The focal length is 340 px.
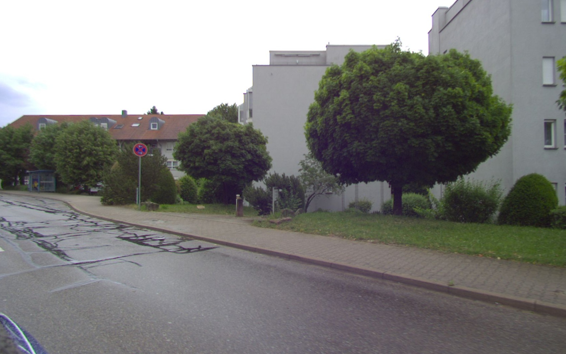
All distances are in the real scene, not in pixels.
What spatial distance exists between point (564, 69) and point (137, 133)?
180ft

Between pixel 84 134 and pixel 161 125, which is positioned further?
pixel 161 125

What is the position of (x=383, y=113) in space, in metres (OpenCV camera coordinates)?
(2.96, -1.82, 9.80)

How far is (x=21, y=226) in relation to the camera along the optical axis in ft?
33.3

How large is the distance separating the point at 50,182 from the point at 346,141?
39146 mm

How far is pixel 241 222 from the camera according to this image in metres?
10.9

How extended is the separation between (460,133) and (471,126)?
1.09 ft

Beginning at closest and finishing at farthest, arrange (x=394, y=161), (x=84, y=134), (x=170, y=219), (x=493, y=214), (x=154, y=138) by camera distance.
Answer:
(x=394, y=161)
(x=170, y=219)
(x=493, y=214)
(x=84, y=134)
(x=154, y=138)

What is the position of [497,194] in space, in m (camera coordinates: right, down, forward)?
(8.54, 0.69, 13.07)

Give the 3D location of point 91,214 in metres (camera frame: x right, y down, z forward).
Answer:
(-8.07, 1.52, 14.39)

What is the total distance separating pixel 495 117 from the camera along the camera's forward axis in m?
9.79

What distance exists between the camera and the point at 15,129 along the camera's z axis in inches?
1944

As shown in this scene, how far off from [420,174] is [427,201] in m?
8.48

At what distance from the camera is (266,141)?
19291mm

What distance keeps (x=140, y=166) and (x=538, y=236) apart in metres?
19.1

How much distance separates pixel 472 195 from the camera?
13390 millimetres

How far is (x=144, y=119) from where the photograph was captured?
5744 centimetres

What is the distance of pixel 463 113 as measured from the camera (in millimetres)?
9462

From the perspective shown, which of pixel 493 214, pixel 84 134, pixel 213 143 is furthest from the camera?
pixel 84 134

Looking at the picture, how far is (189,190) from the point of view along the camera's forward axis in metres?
32.3

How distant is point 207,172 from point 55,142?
28.7 meters

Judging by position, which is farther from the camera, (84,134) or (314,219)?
(84,134)

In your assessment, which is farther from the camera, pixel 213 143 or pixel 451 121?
pixel 213 143
